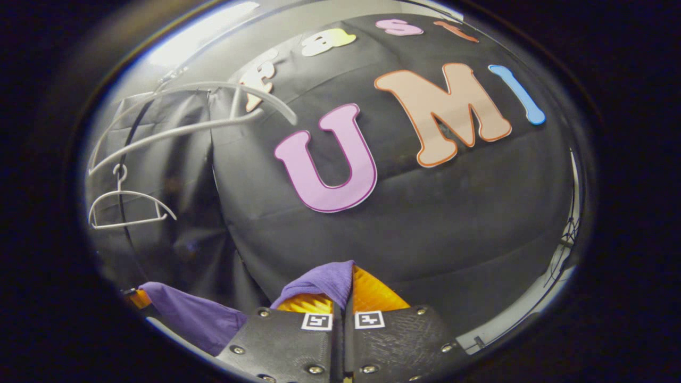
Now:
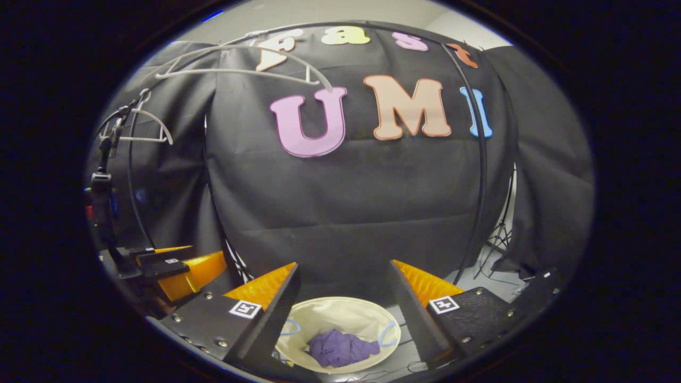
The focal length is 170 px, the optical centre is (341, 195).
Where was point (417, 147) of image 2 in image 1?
[477, 161]
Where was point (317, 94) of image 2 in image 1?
[323, 123]
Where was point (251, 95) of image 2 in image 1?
[252, 142]
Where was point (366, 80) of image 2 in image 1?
[377, 83]
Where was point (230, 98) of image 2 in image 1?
[230, 151]
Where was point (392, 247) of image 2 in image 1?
[465, 296]
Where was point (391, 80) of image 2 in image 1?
[410, 74]
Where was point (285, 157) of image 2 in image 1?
[311, 216]
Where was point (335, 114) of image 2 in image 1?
[355, 145]
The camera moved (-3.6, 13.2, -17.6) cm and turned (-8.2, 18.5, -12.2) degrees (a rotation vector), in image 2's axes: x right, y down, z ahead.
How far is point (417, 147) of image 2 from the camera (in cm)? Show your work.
In image 1: (477, 161)
Lens distortion: too large to triangulate
Estimated depth ≈ 59.5 cm
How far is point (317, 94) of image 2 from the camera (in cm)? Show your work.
In image 1: (323, 123)
Lens distortion: too large to triangulate
Estimated depth ≈ 55.9 cm
